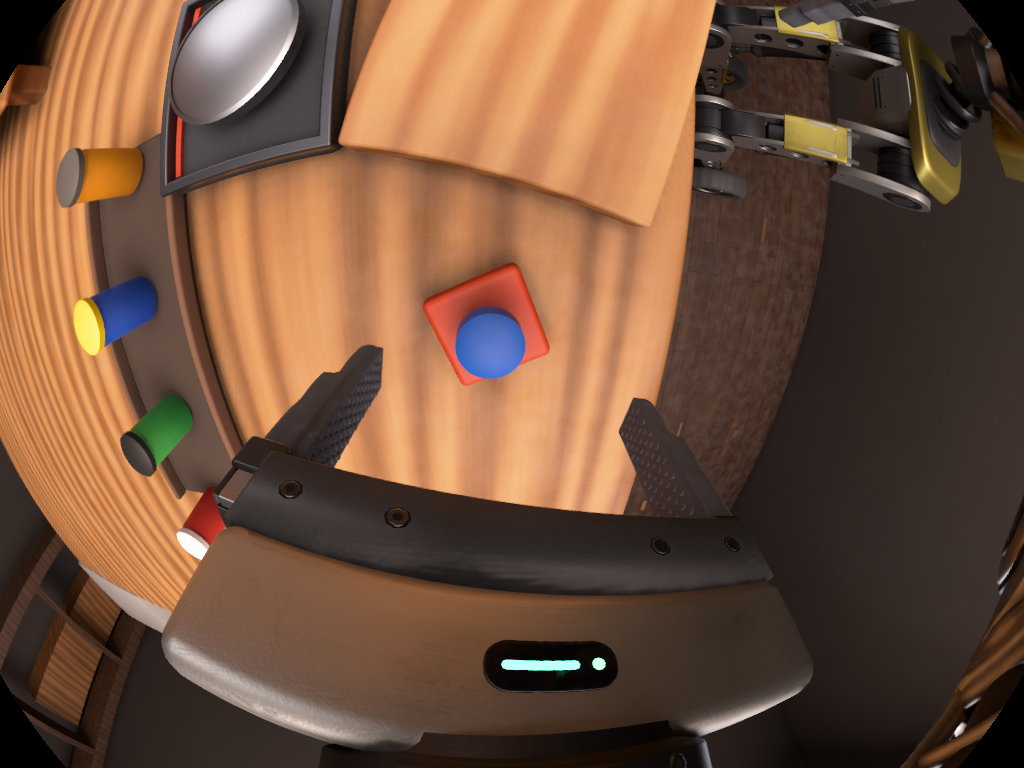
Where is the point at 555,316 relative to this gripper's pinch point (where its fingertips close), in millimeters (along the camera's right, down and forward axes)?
(29, -46, 66)

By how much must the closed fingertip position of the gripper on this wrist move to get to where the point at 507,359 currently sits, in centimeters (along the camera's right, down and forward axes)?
(-0.1, -1.6, 2.8)

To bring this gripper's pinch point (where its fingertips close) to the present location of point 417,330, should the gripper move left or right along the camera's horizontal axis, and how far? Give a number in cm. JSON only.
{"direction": "left", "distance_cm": 5.7}

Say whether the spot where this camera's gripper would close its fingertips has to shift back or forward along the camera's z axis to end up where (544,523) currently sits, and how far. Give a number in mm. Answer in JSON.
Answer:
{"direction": "back", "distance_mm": 90}

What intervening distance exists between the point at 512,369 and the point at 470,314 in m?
0.036

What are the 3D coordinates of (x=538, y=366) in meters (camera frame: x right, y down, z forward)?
(0.017, -0.012, 0.234)

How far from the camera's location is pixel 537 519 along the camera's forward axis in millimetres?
63

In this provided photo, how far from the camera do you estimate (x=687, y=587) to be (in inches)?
2.08

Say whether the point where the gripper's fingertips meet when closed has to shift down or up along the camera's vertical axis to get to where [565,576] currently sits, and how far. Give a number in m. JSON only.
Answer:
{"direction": "down", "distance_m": 0.028}

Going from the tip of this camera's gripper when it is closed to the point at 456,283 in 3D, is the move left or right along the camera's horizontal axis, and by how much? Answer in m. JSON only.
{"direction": "left", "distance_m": 0.031}

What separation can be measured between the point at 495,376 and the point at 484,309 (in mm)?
36

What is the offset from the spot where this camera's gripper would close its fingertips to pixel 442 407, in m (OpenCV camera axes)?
(-0.046, 0.013, 0.088)

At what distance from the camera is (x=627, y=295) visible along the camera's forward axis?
8.50 inches

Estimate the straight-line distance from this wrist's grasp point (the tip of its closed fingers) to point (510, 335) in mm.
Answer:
35

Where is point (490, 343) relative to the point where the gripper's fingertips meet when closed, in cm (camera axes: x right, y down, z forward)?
(-0.9, -2.4, 2.3)

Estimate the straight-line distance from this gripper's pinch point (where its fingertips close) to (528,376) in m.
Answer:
0.085

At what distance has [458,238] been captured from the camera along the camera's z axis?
190 millimetres

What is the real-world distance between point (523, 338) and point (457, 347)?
0.110 feet

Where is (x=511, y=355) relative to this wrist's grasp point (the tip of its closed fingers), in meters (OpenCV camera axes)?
(0.001, -0.018, 0.027)

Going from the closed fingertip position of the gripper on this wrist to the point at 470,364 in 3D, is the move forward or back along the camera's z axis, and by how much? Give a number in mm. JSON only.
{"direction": "forward", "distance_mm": 28}
